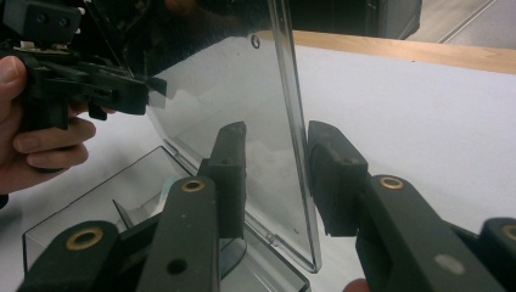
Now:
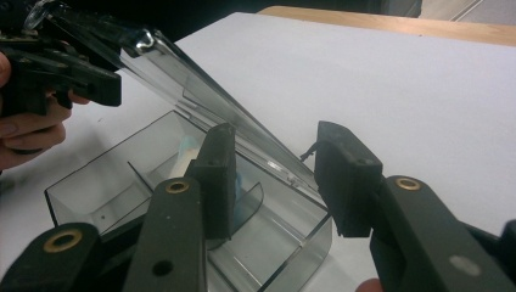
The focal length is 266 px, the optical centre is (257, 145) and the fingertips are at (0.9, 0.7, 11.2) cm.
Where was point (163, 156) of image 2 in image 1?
[147, 195]
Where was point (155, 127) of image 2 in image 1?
[143, 162]
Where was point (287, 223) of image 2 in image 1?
[271, 277]
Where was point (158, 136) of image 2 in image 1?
[145, 173]
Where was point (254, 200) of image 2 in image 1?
[239, 247]
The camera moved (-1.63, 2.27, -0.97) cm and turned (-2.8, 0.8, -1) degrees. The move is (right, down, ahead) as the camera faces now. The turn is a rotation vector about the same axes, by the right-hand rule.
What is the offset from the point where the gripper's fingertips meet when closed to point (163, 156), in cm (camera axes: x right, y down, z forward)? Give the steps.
Match in image 1: (147, 195)
Lens distortion: small
With the camera's turn undone = (147, 195) rotated by (2.8, -0.8, 1) degrees = (143, 180)
Shift in y = 180 - 156 = 24 px
Pixels from centre = 180 - 145 = 35 px
Depth = (focal length * move down - pixels from centre * move ahead) / shift = (266 * 2.27 - 35 * (-0.97)) / 24 = (603.82 - (-33.95)) / 24 = 637.77 / 24 = 26.6 cm
Right of the camera = (x - centre x) * depth / focal length = (163 - 257) * 26.6 / 266 = -9.4 cm
Down from the camera = (y - centre y) * depth / focal length = (156 - 145) * 26.6 / 266 = 1.1 cm
Offset = (right, down, depth) - fingertips = (-9.4, 1.1, 26.6) - (0.9, 0.7, 11.2) = (-10.3, 0.4, 15.4) cm
Between the fingers? no
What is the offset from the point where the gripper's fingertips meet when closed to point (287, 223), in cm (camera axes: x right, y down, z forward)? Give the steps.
Match in image 1: (271, 277)
Lens distortion: small
With the camera's turn undone = (271, 277) rotated by (2.8, -0.8, 1) degrees = (265, 261)
Shift in y = 261 - 223 = 38 px
Pixels from centre = 261 - 145 = 116 px
Depth = (focal length * move down - pixels from centre * move ahead) / shift = (266 * 2.27 - 116 * (-0.97)) / 38 = (603.82 - (-112.52)) / 38 = 716.34 / 38 = 18.9 cm
Right of the camera = (x - centre x) * depth / focal length = (287 - 257) * 18.9 / 266 = 2.1 cm
Down from the camera = (y - centre y) * depth / focal length = (223 - 145) * 18.9 / 266 = 5.5 cm
Offset = (right, down, depth) - fingertips = (2.1, 5.5, 18.9) - (0.9, 0.7, 11.2) = (1.2, 4.8, 7.7) cm
Between the fingers? no
